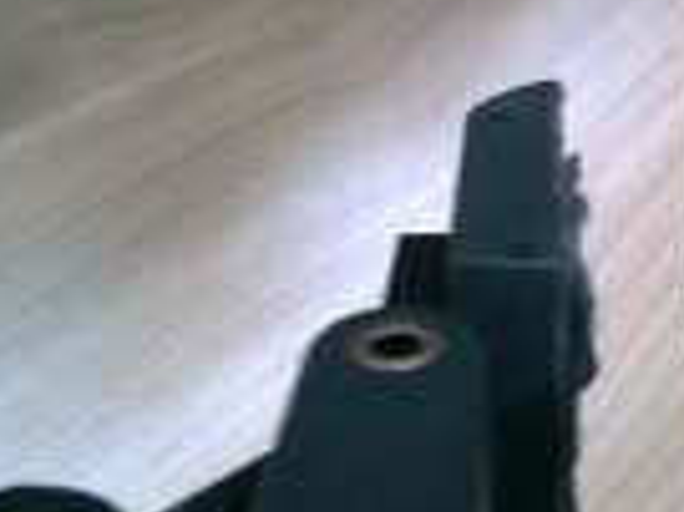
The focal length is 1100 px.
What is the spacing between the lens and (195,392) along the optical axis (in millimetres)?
212

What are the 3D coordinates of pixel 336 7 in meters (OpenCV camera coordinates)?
(-0.001, -0.056, 0.246)

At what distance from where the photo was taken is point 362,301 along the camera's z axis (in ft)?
0.735

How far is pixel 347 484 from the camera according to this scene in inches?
2.52

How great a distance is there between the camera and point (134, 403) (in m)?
0.210

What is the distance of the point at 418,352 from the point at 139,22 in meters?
0.176

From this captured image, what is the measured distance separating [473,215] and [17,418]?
0.466 ft

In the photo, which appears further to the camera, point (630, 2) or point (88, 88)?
point (630, 2)

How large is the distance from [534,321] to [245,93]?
166 millimetres

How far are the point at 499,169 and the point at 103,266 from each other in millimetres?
140

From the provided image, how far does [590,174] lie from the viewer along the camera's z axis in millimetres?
241

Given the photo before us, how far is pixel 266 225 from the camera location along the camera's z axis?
0.740 ft

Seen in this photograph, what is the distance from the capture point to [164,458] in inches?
8.16

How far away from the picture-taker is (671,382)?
227mm

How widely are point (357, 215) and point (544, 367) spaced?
0.503 ft

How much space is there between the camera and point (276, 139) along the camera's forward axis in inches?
9.16

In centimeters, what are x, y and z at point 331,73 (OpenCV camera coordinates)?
(-0.2, -4.0, 24.0)

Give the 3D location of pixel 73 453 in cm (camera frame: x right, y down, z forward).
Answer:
(-4.5, 3.4, 20.5)

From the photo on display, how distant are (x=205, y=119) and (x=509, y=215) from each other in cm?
15.6
